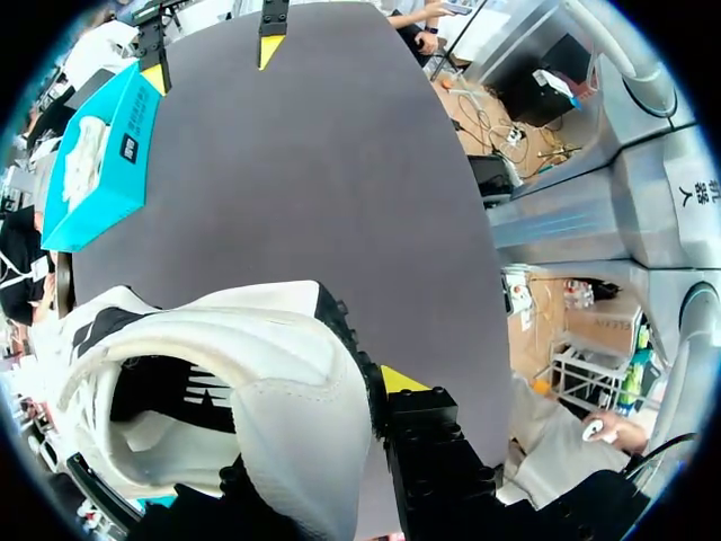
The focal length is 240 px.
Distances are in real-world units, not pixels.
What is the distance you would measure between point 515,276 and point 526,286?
0.293ft

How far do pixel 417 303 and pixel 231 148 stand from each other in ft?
1.404

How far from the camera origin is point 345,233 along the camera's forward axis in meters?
0.369

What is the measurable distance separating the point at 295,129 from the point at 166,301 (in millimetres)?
382

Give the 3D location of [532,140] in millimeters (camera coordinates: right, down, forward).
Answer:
(1500, -1171, 1392)

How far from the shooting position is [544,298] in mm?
1353

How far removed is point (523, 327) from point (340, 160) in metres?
1.578

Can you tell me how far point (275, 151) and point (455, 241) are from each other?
0.354 metres

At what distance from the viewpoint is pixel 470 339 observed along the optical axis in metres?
0.404

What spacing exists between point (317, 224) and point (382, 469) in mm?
497

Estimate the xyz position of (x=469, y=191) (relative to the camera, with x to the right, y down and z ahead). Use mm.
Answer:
(215, -165, 407)

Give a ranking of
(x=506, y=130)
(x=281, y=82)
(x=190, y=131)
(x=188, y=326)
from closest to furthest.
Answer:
1. (x=188, y=326)
2. (x=190, y=131)
3. (x=281, y=82)
4. (x=506, y=130)

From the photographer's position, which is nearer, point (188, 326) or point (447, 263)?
point (188, 326)

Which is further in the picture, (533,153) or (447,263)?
(533,153)

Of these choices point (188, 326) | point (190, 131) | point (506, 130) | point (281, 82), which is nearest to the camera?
point (188, 326)

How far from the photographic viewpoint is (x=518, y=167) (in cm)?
134.2

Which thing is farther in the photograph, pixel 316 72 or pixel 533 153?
pixel 533 153

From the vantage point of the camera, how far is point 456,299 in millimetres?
399

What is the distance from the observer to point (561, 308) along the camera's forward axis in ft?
4.595

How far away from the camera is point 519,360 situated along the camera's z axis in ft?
4.294

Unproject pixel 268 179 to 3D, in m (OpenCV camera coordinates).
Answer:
(-0.147, -0.158, 0.350)

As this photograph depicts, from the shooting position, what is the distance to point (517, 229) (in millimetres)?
624

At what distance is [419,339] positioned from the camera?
0.387m
